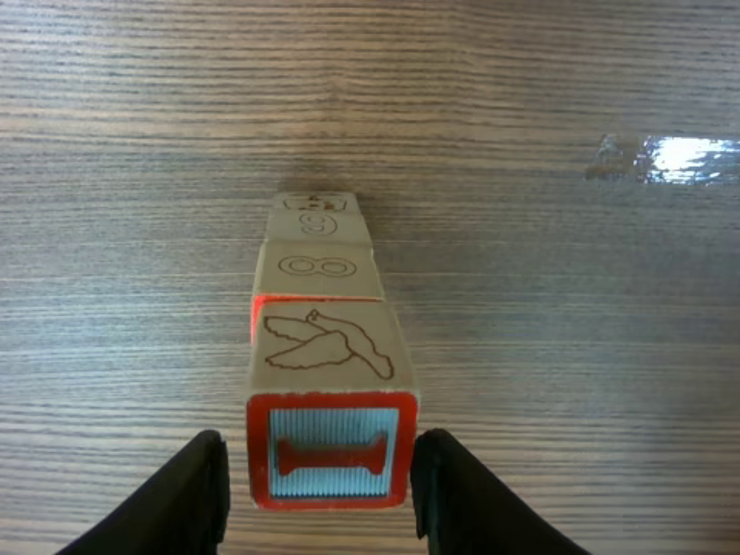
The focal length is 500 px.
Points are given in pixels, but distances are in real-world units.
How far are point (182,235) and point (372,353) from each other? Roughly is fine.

Best guess: 13 cm.

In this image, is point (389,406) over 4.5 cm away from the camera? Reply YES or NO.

YES.

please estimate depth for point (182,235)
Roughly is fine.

Depth: 19 cm.

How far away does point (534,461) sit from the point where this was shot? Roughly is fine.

That's 27 cm.

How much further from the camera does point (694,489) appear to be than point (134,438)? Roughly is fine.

Something like 6 cm.

